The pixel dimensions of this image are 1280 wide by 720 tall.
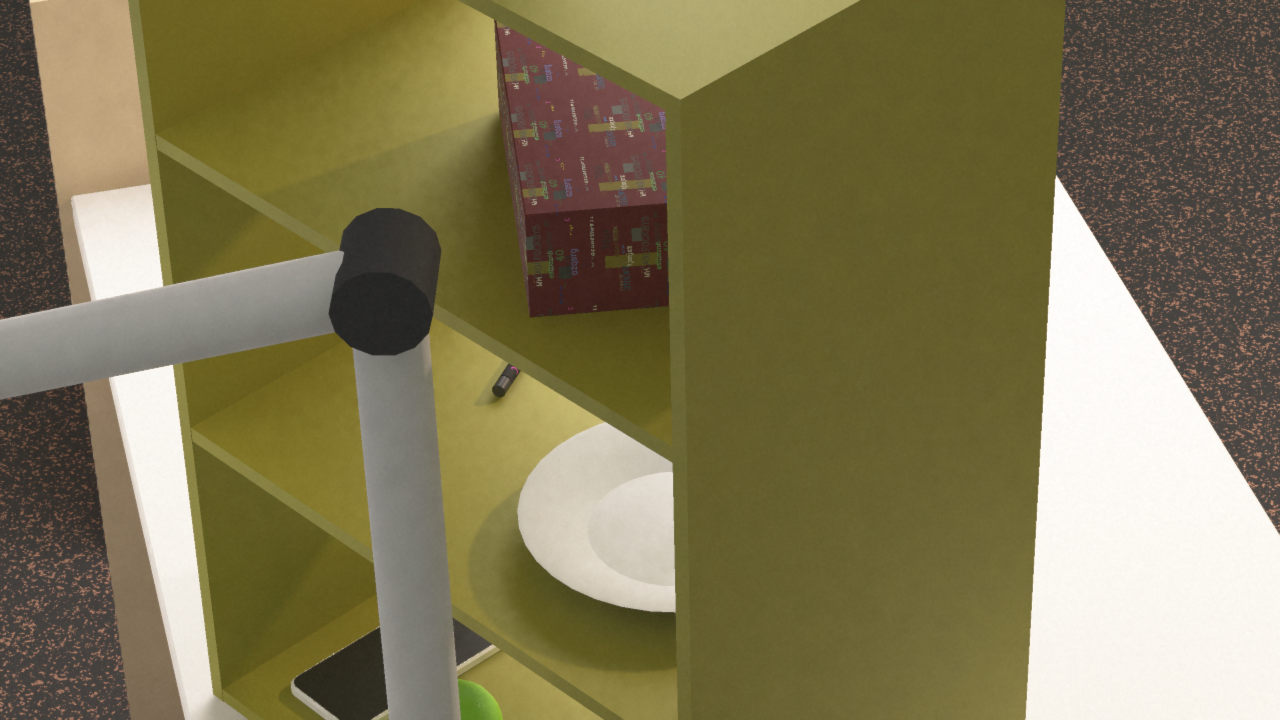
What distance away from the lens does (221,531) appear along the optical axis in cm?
232.8

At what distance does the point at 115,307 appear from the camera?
185.9cm

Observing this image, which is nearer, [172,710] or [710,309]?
[710,309]

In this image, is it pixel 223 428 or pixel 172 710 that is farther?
pixel 172 710

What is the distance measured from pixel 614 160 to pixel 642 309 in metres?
0.08

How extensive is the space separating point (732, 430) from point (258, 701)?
1.964 ft

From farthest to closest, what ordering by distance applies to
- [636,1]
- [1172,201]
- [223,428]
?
[1172,201] → [223,428] → [636,1]

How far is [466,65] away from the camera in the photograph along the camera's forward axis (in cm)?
219.0

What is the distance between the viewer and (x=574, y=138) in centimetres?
199.9

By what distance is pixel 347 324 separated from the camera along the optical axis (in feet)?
6.01

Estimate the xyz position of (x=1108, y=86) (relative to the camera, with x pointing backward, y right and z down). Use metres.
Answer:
(-4.453, 0.572, -0.334)

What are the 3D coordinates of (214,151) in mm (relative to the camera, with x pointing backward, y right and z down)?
(-2120, -247, -121)

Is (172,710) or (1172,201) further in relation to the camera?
(1172,201)

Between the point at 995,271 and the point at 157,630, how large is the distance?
132.9 centimetres

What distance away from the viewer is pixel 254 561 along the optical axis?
2.36 metres

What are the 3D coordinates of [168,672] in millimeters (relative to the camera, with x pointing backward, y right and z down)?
(-3192, -412, 273)

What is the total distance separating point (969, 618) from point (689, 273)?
0.43 metres

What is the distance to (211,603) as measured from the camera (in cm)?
235.1

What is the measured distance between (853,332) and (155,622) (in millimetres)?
1347

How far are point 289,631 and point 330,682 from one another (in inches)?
2.16

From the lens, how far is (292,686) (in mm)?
2385

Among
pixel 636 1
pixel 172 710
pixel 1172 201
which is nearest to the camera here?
pixel 636 1

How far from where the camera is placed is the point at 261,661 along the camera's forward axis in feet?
7.91
